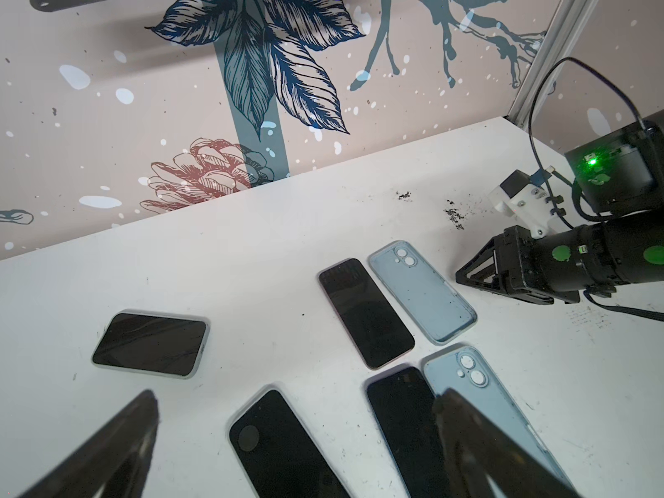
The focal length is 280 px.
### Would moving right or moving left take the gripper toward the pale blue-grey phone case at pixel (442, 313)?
right

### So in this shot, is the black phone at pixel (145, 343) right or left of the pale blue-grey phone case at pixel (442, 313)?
left

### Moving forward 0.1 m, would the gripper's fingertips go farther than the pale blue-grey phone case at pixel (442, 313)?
No

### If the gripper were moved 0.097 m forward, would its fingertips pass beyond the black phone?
No

